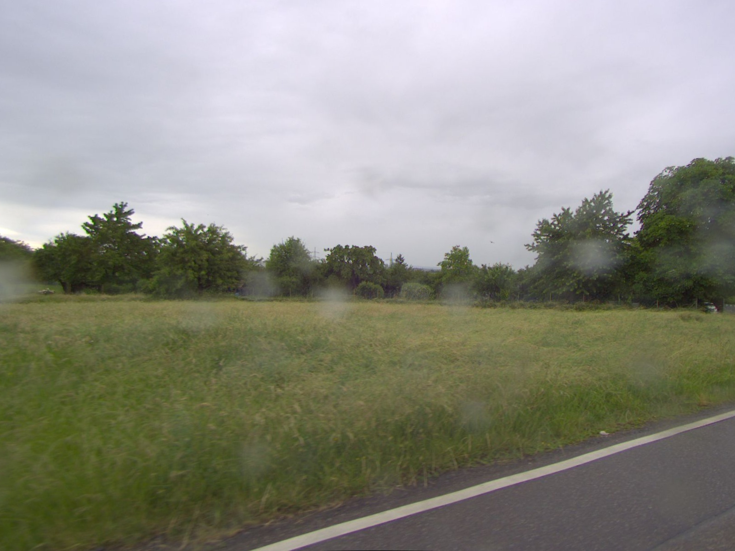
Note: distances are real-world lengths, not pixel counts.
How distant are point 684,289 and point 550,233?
9.97 meters

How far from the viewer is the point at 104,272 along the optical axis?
43.1 metres

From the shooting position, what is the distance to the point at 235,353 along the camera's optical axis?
6.98 m

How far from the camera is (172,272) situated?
3804 cm

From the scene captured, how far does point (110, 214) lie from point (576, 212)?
136ft

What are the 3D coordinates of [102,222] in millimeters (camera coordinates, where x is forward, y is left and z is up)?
(44194, 25350, 4914)

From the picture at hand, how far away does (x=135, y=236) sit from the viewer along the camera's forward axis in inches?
1757

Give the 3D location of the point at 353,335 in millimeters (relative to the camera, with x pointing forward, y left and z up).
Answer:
(9390, 290, -1208)

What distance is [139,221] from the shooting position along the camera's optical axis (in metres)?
47.1

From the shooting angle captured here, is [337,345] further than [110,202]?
No

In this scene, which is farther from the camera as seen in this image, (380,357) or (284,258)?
(284,258)

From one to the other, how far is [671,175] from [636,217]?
541 cm

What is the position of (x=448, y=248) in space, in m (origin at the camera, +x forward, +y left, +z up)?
(54.42, -9.82, 3.17)

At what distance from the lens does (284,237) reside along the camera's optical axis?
61.7 metres

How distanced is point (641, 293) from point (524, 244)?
1023 centimetres

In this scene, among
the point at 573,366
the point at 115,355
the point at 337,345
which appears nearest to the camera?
the point at 573,366

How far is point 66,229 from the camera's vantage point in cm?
4654

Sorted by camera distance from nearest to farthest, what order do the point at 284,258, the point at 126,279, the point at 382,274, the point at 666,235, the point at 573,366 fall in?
the point at 573,366, the point at 666,235, the point at 126,279, the point at 382,274, the point at 284,258

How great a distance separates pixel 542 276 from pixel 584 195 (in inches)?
270

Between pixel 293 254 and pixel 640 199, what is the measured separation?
40.5 metres

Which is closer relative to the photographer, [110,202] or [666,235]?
[666,235]

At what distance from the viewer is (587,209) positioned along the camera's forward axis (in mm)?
34076

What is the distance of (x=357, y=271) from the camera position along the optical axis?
54.3 metres
